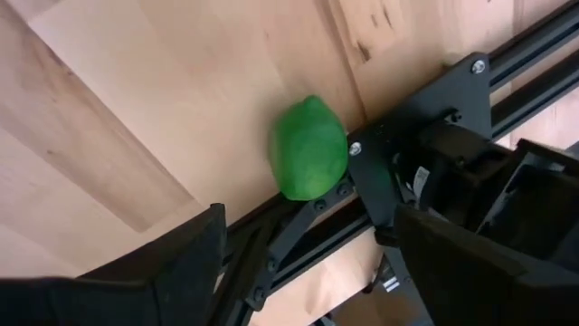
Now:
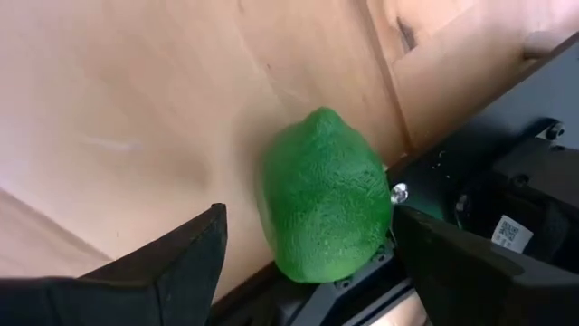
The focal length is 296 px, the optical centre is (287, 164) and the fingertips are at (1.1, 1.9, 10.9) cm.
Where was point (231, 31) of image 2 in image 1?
[261, 48]
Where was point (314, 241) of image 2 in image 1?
[301, 167]
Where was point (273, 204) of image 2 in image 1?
[282, 145]
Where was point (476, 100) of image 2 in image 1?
[406, 94]
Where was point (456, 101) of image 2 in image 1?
[398, 93]
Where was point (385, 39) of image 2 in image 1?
[350, 54]
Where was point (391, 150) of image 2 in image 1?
[354, 122]
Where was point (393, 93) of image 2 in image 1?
[355, 86]
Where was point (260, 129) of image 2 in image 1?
[274, 105]
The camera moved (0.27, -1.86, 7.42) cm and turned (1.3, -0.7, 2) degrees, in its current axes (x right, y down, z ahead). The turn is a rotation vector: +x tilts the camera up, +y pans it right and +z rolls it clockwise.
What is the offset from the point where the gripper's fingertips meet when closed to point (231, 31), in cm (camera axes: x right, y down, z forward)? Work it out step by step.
Same point in image 1: (261, 48)
Lens distortion: small
With the camera's turn undone = (261, 48) rotated by (-1.3, 0.7, -2) degrees = (261, 57)
Parallax in x = 261 - 231 = 30 px
Pixels from centre = 261 - 287 = -26 px
Depth = (focal length × move right - pixels from centre × move ahead) / parallax = (296 × 0.27 - (-26) × 7.42) / 30 = (79.92 - (-192.92)) / 30 = 272.84 / 30 = 9.1 cm
Right of the camera = (x - centre x) × depth / focal length = (231 - 287) × 9.1 / 296 = -1.7 cm
Down from the camera = (y - centre y) × depth / focal length = (31 - 164) × 9.1 / 296 = -4.1 cm
Offset = (right, down, depth) - fingertips = (-1.7, -4.1, 9.1) - (1.1, 1.9, 10.9) = (-2.8, -6.0, -1.8) cm
If I closed now, would that point be between the fingertips? no
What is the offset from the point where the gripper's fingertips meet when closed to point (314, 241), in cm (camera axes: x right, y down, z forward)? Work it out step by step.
Same point in image 1: (301, 167)
Lens distortion: small
With the camera's turn undone = (301, 167) rotated by (-1.3, 0.7, -2) degrees = (305, 173)
Parallax in y = 173 - 241 = -68 px
Pixels from centre = 173 - 164 = 9 px
Depth = (focal length × move down - pixels from centre × move ahead) / parallax = (296 × (-1.86) - 9 × 7.42) / (-68) = (-550.56 - 66.78) / (-68) = -617.34 / (-68) = 9.1 cm
Right of the camera = (x - centre x) × depth / focal length = (314 - 287) × 9.1 / 296 = 0.8 cm
Down from the camera = (y - centre y) × depth / focal length = (241 - 164) × 9.1 / 296 = 2.4 cm
Offset = (right, down, depth) - fingertips = (0.8, 2.4, 9.1) - (1.1, 1.9, 10.9) = (-0.3, 0.5, -1.8) cm
If I closed now, would that point be between the fingertips? yes
